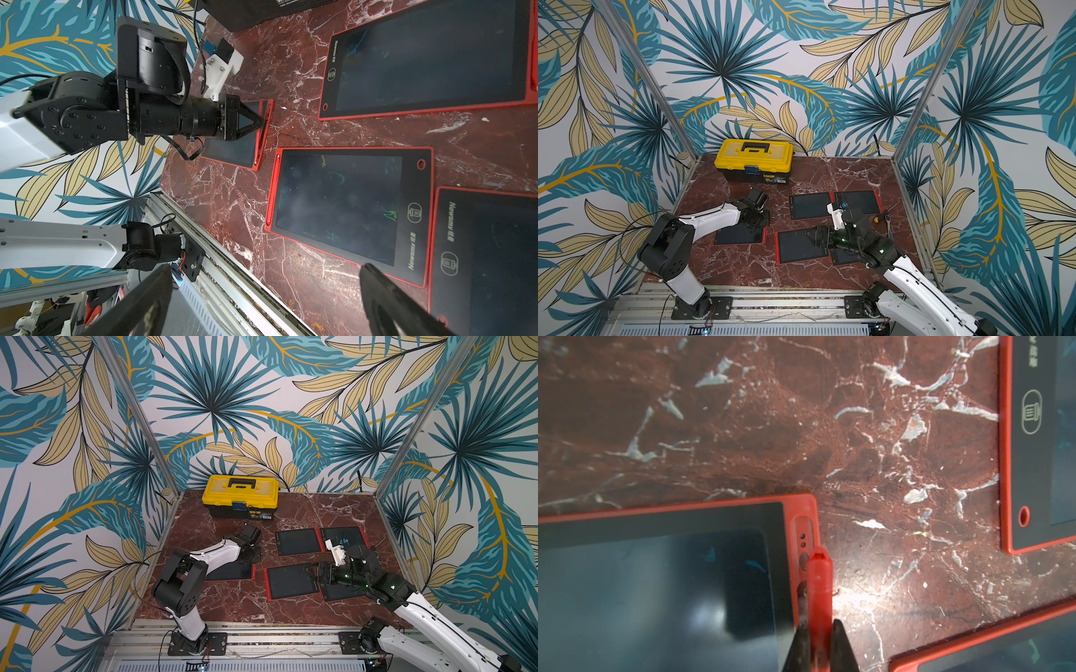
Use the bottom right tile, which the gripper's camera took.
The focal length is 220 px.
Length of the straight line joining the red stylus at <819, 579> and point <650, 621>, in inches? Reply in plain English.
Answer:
The distance is about 3.1 inches.
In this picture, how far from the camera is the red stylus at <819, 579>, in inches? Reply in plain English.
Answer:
It's 3.1 inches away.
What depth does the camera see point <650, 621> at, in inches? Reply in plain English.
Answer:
Point <650, 621> sits about 4.0 inches away.
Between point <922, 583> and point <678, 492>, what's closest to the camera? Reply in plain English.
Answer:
The nearer one is point <678, 492>.
